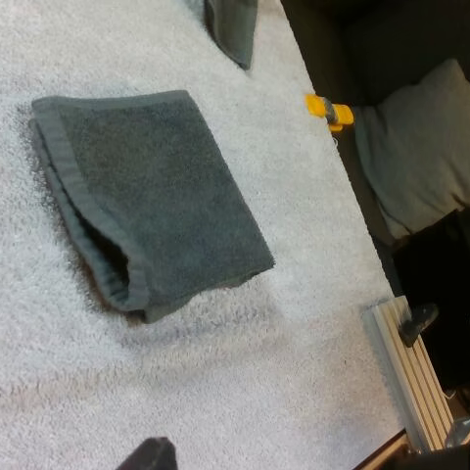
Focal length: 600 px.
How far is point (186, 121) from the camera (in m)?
0.47
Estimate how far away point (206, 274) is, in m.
0.42
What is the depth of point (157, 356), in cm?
37.8
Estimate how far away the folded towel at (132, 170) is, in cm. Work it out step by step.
Actual size ≈ 14.9 cm
Edges: (97, 99), (195, 295)
Size in pixels = sqrt((195 - 97)^2 + (295 - 99)^2) = 219 px
Depth = focal length * actual size / size in pixels = 600 * 14.9 / 219 = 40.8 cm
